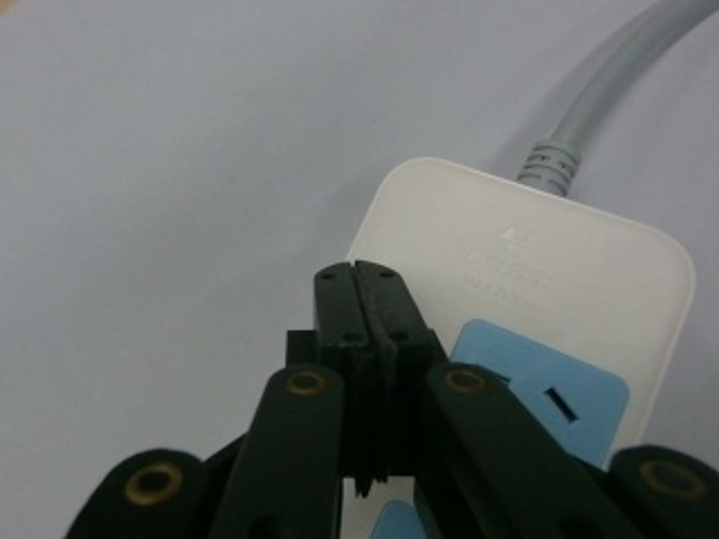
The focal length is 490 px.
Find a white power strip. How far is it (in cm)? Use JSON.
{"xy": [515, 259], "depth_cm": 10.9}
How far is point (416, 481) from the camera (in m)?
0.080
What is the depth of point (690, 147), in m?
0.135
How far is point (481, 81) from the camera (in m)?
0.154
